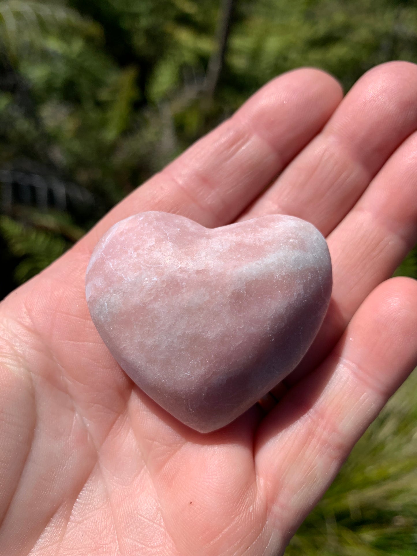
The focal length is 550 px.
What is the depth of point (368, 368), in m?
0.14
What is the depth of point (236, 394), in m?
0.13
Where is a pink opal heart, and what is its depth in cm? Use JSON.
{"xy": [209, 308], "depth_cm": 12.9}
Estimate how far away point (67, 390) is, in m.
0.14
